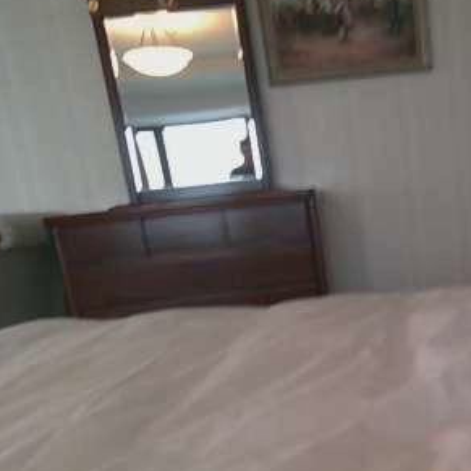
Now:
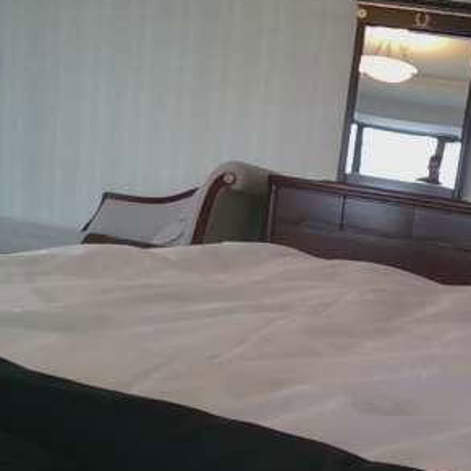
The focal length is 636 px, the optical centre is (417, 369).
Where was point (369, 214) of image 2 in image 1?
[177, 231]
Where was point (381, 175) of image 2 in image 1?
[182, 183]
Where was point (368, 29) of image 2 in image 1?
[108, 23]
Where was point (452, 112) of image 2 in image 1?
[234, 94]
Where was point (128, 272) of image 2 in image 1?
out of view
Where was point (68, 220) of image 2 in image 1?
out of view
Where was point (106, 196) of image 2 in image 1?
out of view
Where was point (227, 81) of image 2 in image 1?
out of view
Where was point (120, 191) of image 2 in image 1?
out of view
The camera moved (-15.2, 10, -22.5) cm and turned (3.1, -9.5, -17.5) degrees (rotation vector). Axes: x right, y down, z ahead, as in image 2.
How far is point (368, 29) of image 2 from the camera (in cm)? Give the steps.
Match in image 1: (108, 23)
Lens distortion: too large to triangulate
Depth ≈ 338.3 cm
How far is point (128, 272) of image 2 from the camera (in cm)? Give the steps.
Match in image 1: out of view, so can't triangulate
Depth ≈ 91.6 cm
